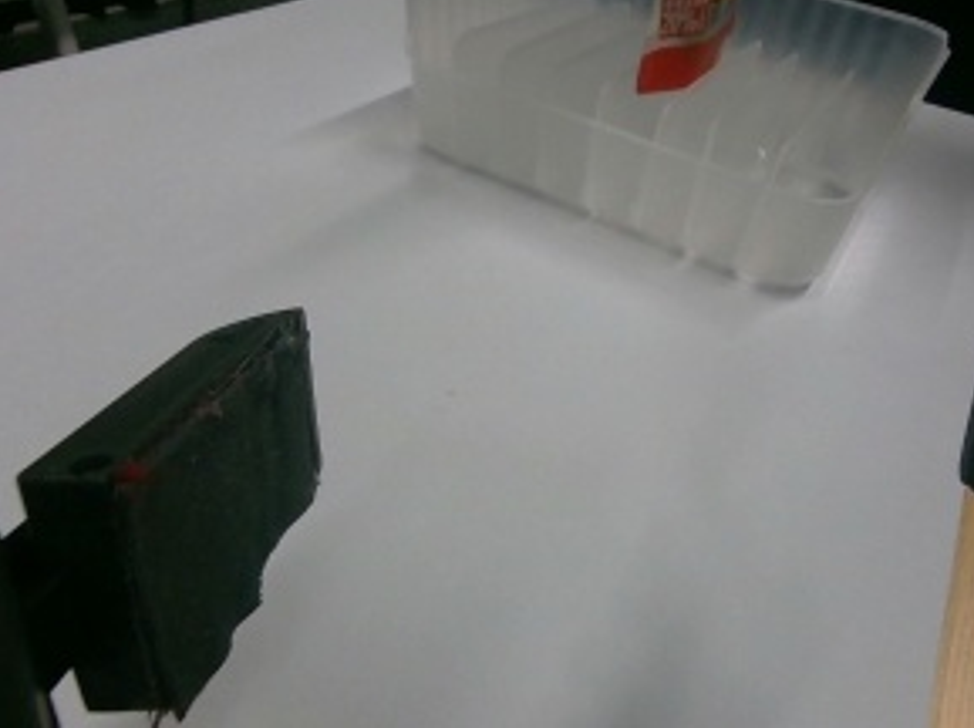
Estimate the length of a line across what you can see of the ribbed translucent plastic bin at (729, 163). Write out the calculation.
True span ≈ 24.7 cm
Edges: (408, 36), (880, 162)
Span in the image = √((880 − 408)² + (162 − 36)²) = 489 px
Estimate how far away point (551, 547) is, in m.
0.21
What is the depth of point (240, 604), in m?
0.08
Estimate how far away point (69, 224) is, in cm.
29.2
